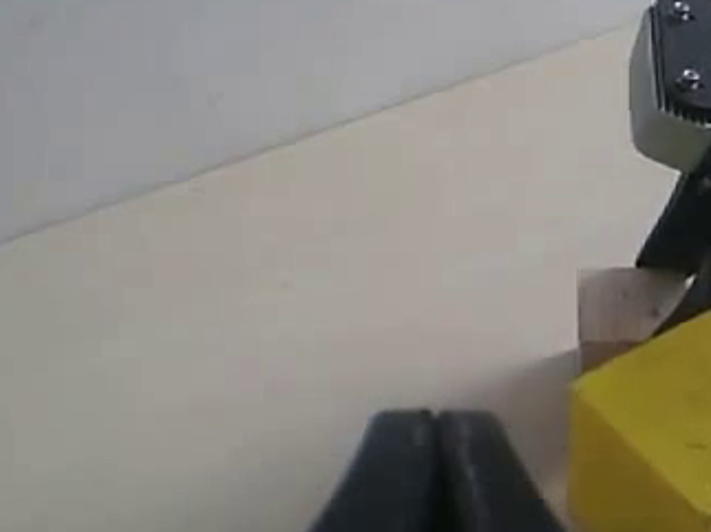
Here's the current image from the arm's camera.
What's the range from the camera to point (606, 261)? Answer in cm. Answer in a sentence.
Point (606, 261) appears at a camera distance of 57.3 cm.
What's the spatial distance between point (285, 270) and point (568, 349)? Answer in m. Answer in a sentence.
distance from point (285, 270) to point (568, 349) is roughly 0.162 m
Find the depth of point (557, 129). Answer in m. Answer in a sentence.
From where the picture was taken, point (557, 129) is about 0.671 m away.
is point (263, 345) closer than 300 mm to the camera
no
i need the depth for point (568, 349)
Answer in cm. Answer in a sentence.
Point (568, 349) has a depth from the camera of 52.8 cm.
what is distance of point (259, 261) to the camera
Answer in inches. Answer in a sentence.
The distance between the lens and point (259, 261) is 23.8 in.
